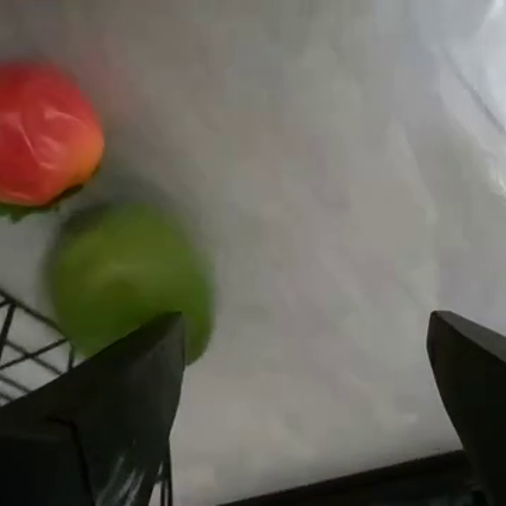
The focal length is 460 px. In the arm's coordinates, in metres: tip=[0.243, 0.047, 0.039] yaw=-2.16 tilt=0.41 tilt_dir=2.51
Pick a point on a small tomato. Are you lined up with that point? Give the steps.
Small tomato: pixel (18, 130)
Going straight down, the gripper lands at: (303, 209)
Error right in the image: about -0.061 m
Error up in the image: about 0.045 m
Image right, in the arm's axes = (cos(yaw), sin(yaw)) = (cos(-2.16), sin(-2.16)) = (-0.556, -0.831)
Image up, in the arm's axes = (-sin(yaw), cos(yaw)) = (0.831, -0.556)
Move = error right * image right + error up * image up = -0.061 * (-0.556, -0.831) + 0.045 * (0.831, -0.556) = (0.071, 0.026) m
Target = tip + move = (0.243, 0.047) + (0.071, 0.026) = (0.314, 0.073) m
Distance to move = sqrt(0.071^2 + 0.026^2) = 0.076 m
Lined up (within 0.02 m)? 0.076 >= 0.02, so no
